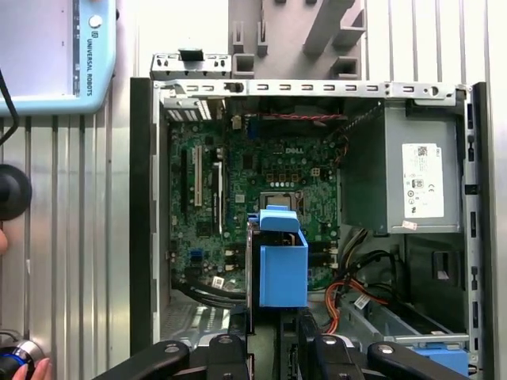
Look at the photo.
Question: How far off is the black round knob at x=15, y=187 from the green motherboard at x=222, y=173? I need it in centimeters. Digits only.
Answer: 31.5

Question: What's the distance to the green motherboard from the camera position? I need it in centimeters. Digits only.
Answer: 38.9

